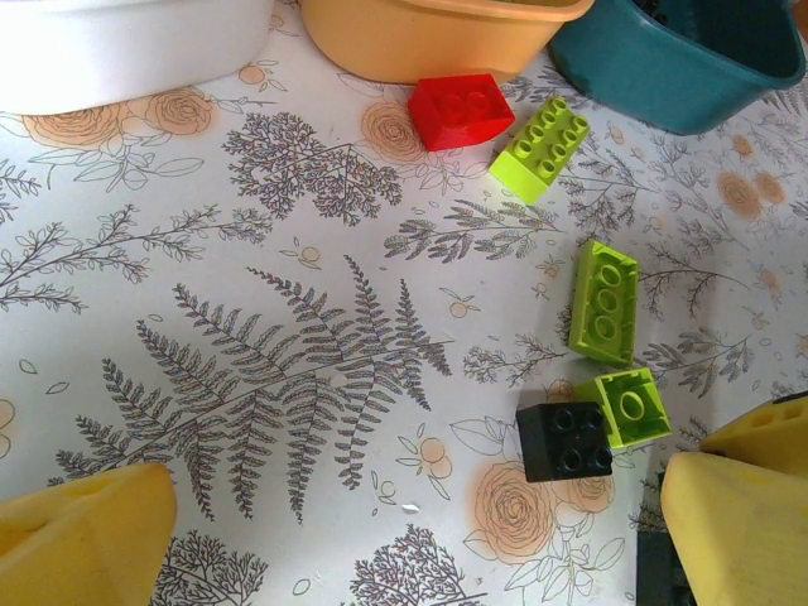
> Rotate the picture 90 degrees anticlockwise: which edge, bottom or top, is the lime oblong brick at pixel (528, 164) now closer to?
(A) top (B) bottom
A
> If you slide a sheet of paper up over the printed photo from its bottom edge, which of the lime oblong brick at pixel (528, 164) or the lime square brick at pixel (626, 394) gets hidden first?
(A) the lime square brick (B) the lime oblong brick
A
